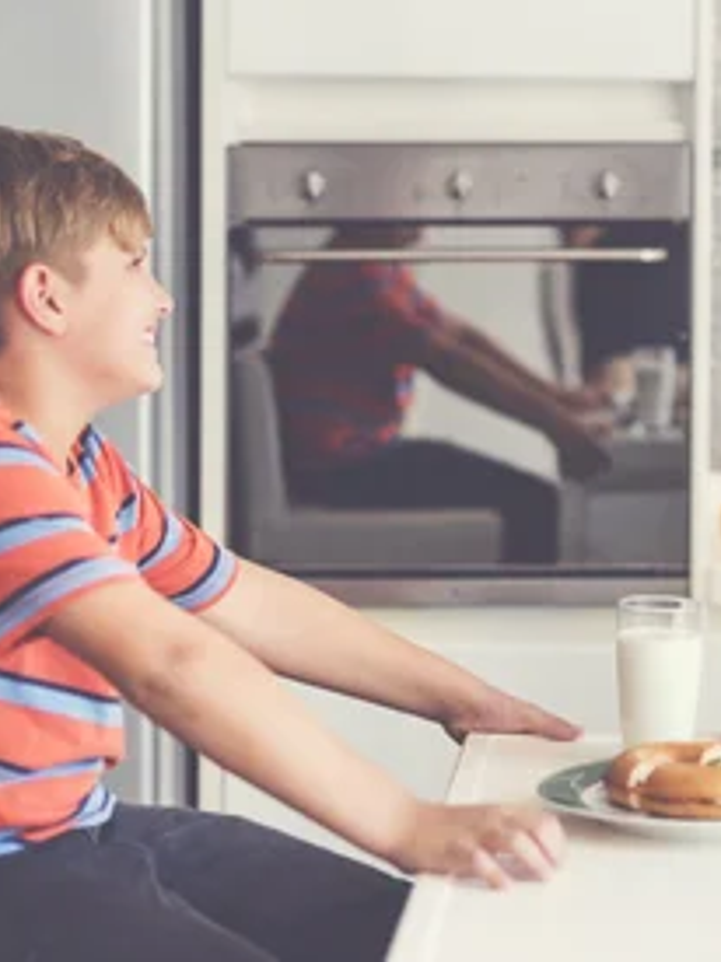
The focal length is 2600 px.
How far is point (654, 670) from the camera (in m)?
1.937
